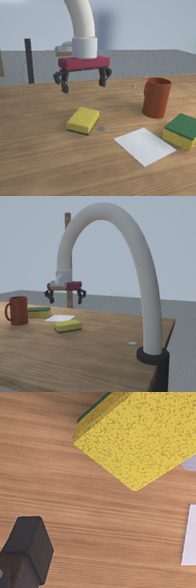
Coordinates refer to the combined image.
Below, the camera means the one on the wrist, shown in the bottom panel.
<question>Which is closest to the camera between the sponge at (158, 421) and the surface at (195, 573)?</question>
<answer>The sponge at (158, 421).</answer>
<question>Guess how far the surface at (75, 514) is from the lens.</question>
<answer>About 11.2 inches.</answer>
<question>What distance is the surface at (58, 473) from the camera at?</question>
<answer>About 9.7 inches.</answer>
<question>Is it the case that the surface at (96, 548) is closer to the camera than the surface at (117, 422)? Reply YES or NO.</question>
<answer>NO.</answer>
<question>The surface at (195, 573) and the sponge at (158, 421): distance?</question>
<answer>About 9.7 inches.</answer>
